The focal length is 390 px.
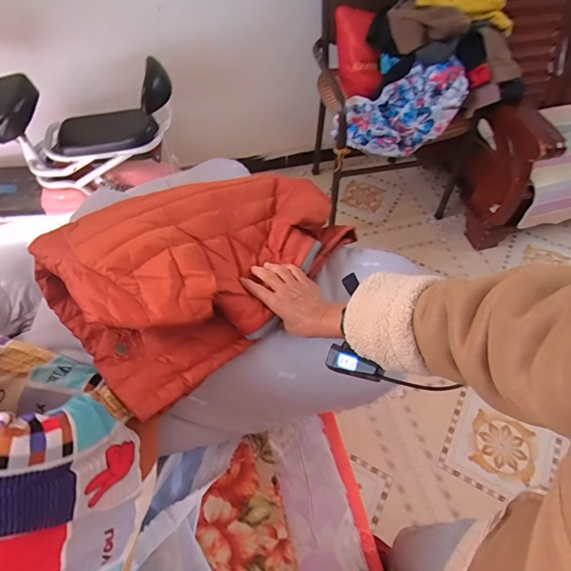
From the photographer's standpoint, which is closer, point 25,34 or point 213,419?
point 213,419

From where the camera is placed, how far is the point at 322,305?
537 millimetres

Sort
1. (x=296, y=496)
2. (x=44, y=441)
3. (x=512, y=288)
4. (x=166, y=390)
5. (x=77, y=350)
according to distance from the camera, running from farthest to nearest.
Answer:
(x=296, y=496) > (x=77, y=350) > (x=166, y=390) > (x=44, y=441) > (x=512, y=288)

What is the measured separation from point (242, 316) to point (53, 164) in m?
1.079

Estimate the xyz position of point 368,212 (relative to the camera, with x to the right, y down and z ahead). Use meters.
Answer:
(0.386, -0.336, 1.829)

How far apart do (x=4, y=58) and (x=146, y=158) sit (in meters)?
0.870

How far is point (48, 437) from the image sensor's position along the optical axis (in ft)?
1.306

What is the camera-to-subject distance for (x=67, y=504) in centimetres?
41.7

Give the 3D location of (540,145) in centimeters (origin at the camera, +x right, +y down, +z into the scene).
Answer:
(83.3, -45.7, 129.1)

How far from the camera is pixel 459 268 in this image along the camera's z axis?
1.645m

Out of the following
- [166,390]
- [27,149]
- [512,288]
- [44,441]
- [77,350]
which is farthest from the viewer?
[27,149]

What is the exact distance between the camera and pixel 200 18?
5.316 feet

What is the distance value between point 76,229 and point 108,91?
165.6 cm

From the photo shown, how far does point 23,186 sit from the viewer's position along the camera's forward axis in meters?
1.454

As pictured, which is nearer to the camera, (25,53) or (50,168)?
(50,168)

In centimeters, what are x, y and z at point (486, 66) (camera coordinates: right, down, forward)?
(69.1, -75.4, 135.8)

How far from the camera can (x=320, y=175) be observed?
196.4 centimetres

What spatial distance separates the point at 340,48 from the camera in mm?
1426

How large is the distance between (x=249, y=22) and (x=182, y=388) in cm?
161.7

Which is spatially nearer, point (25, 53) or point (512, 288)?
point (512, 288)

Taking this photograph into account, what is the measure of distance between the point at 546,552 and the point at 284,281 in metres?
0.430

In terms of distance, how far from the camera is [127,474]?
0.480 meters

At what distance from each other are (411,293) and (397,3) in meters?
1.353
